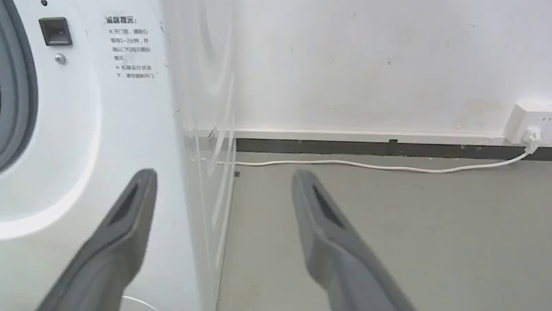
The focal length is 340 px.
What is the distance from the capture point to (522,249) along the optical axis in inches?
28.77

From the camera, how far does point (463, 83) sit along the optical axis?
0.845 m

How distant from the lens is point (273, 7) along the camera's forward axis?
2.399ft

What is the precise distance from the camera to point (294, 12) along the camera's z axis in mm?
740

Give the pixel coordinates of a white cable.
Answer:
(370, 166)

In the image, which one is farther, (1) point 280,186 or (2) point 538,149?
(2) point 538,149

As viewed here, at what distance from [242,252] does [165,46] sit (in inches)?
20.35

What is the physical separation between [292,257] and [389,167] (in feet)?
1.246

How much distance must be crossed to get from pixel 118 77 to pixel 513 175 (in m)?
0.959

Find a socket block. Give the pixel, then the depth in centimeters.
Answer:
(534, 121), 87.3 centimeters

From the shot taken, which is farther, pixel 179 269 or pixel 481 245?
pixel 481 245

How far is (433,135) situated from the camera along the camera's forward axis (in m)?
0.912

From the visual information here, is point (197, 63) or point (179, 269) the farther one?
point (179, 269)

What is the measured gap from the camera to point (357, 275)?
0.076 metres

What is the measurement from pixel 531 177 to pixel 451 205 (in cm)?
24.1

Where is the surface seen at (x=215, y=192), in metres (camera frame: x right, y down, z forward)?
(-0.091, 0.055, 0.507)

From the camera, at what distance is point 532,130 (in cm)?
87.9

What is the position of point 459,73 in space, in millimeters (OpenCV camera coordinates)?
(400, -183, 831)

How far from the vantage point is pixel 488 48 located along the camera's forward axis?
2.633 feet
